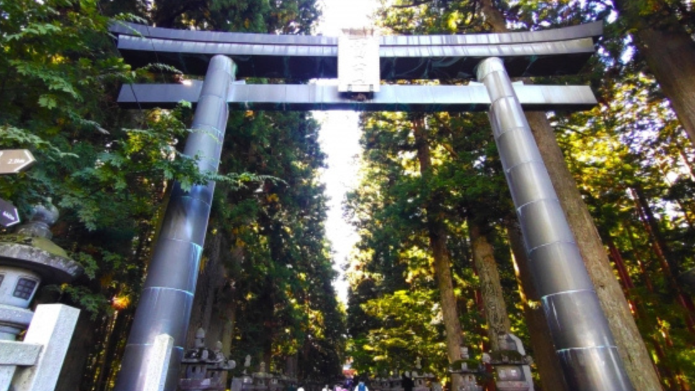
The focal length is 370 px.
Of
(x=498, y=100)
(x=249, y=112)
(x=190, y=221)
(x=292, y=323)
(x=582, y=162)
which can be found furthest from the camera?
(x=292, y=323)

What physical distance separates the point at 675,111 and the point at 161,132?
825 cm

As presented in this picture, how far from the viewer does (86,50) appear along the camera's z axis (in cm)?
545

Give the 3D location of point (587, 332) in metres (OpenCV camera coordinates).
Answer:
(2.89, 1.66, 4.65)

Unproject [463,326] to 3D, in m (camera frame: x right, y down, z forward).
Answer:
(5.00, 5.70, 16.40)

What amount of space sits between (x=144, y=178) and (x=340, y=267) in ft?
65.4

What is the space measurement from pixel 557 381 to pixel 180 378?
29.0ft

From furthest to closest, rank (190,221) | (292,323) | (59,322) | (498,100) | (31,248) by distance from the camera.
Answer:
(292,323), (498,100), (190,221), (31,248), (59,322)

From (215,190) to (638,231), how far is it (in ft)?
51.2

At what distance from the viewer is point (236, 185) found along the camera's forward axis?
28.0ft

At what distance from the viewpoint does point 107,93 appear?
705 centimetres

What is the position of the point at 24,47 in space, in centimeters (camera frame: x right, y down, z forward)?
(-414, -190, 462)

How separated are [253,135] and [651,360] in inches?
354

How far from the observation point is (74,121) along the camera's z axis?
15.7ft

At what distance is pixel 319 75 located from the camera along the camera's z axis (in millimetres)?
7609

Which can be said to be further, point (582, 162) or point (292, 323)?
point (292, 323)

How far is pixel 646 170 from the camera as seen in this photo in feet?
42.4

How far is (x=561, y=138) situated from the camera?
13.1 m

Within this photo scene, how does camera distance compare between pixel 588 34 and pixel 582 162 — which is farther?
pixel 582 162

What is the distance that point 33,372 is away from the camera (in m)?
2.10

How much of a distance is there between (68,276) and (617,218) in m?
13.3

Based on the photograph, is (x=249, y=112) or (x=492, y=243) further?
(x=492, y=243)

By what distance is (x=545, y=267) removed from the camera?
5226 mm
